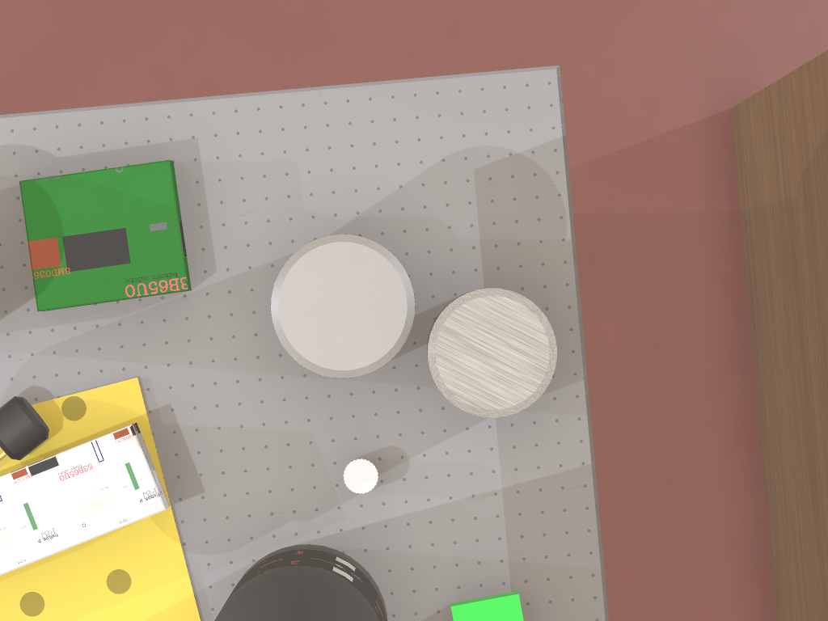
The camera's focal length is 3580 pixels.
1. How far is the can at column 343, row 306 from where the picture was taken, in m? No need to be exact.
1.8 metres
2. camera to the box at column 105, row 235 distance pls
Give it in m. No need to be exact.
1.9 metres
3. quick q: the spot at pixel column 367, row 491 under 4 metres from the cam? Write 1 for yes and 0 for no.
1
4. If I'm looking through this camera, how far away is the cap at column 361, row 475, in m? No need to be exact.
1.9 metres
5. Would you say the spot at pixel column 52, row 102 sits under 1 metre away from the camera? Write 1 for yes and 0 for no.
0
